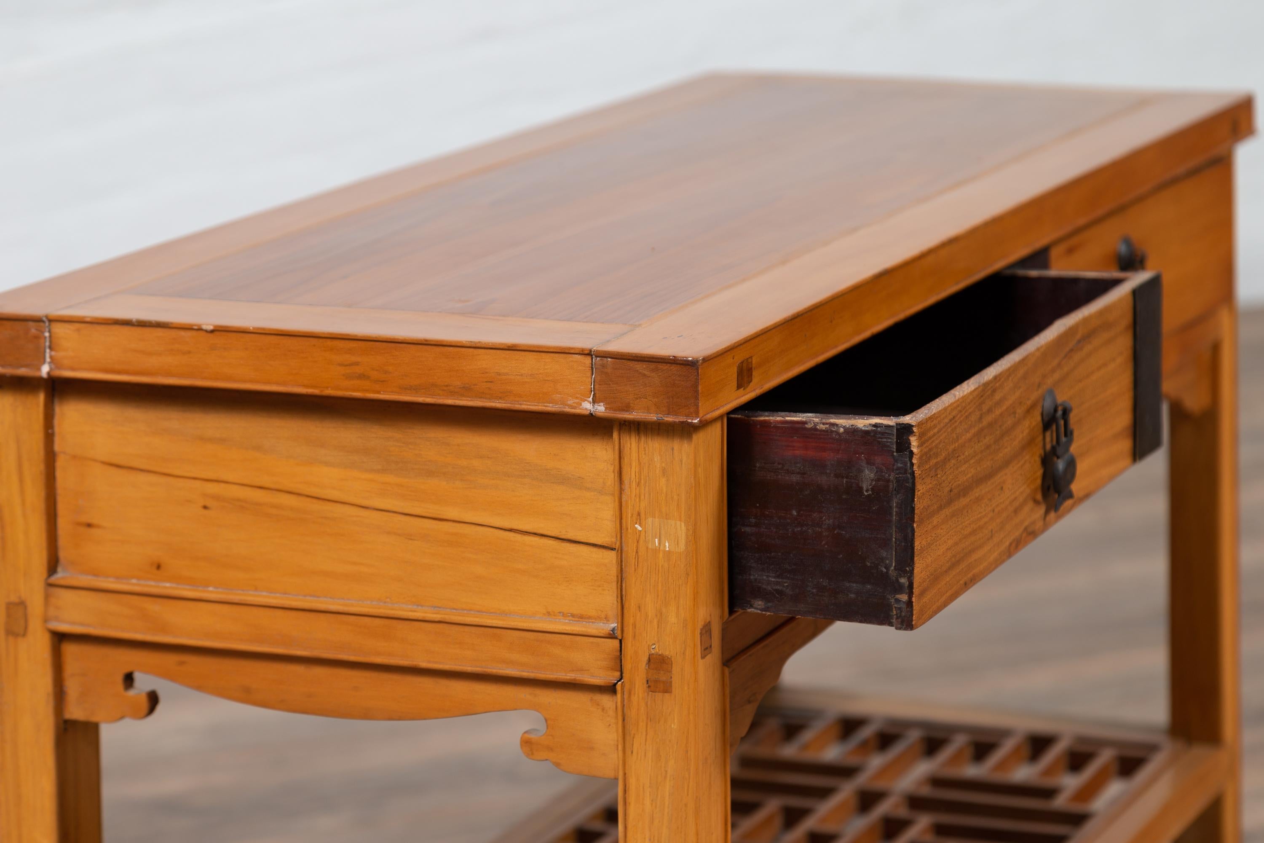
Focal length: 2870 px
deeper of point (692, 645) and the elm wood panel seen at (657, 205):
the elm wood panel seen at (657, 205)
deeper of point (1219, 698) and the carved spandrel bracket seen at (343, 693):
point (1219, 698)
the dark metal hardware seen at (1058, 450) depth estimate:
6.2 ft
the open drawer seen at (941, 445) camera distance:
5.6 ft
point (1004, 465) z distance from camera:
6.0 ft
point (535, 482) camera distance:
5.6 ft
